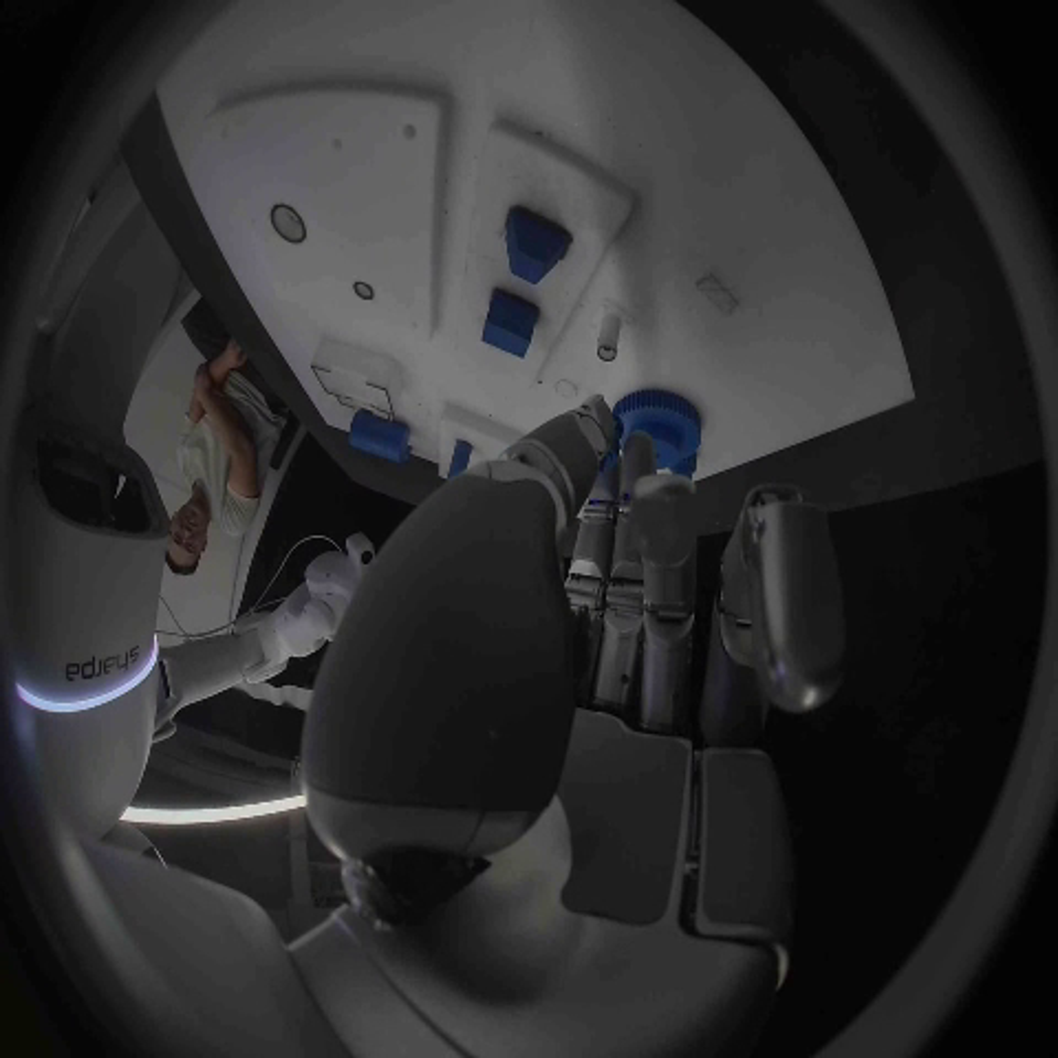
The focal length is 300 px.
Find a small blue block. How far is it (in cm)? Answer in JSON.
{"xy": [512, 320], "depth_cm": 11.6}
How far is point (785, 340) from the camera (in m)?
0.094
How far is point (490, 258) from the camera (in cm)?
10.1
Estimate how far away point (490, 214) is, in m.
0.084
